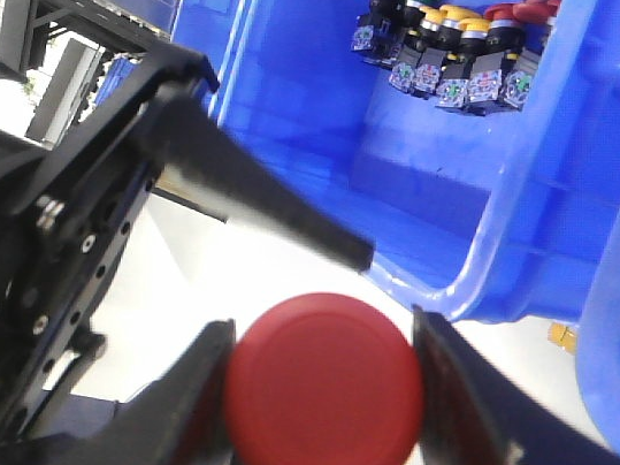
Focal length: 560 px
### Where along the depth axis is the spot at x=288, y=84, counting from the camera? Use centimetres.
Roughly 59.2 cm

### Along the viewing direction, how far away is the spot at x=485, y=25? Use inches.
Roughly 17.4 in

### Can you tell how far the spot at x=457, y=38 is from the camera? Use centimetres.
Roughly 47.6 cm

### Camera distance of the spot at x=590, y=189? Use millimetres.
Roughly 223 mm

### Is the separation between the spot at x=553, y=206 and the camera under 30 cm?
Yes

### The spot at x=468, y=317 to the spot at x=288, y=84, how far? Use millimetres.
Roughly 425 mm

